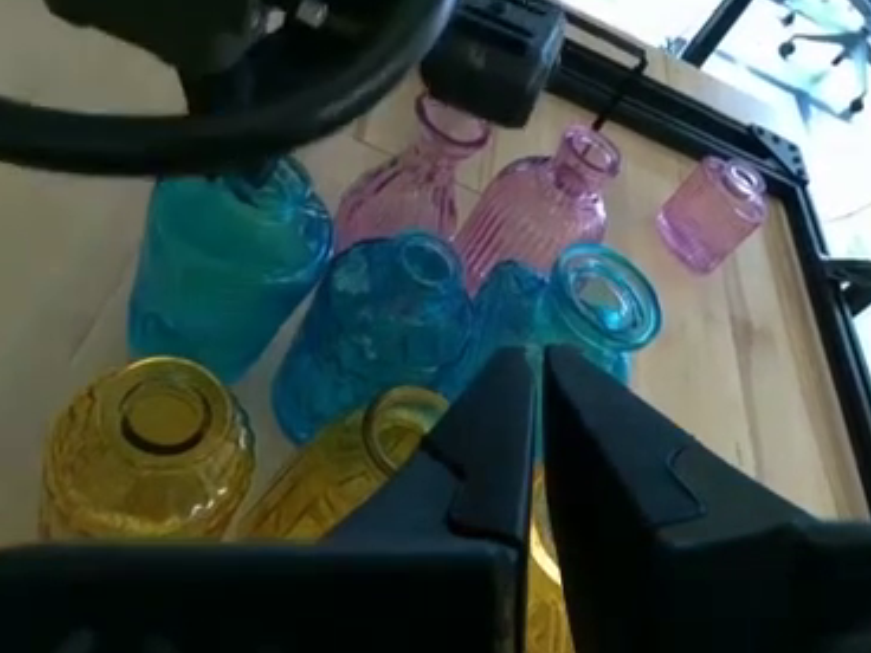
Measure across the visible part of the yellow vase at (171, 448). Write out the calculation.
True span: about 5.7 cm
Endpoints: (48, 448), (252, 448)
Span in pixels = 252 - 48 = 204 px
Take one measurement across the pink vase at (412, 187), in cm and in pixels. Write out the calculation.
True span: about 4.3 cm
Endpoints: (373, 169), (455, 207)
Span in pixels = sqrt((455 - 373)^2 + (207 - 169)^2) = 90 px
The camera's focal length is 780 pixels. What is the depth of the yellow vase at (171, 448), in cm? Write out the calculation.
Depth = focal length * true span / span in pixels = 780 * 5.7 / 204 = 21.8 cm
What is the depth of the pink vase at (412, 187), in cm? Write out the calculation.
Depth = focal length * true span / span in pixels = 780 * 4.3 / 90 = 37.3 cm
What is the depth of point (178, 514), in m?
0.224
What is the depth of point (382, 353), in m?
0.289
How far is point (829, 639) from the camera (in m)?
0.037
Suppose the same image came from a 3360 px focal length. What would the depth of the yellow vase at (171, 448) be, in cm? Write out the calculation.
Depth = focal length * true span / span in pixels = 3360 * 5.7 / 204 = 93.9 cm
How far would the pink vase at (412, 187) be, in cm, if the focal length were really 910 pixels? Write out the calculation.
Depth = focal length * true span / span in pixels = 910 * 4.3 / 90 = 43.5 cm
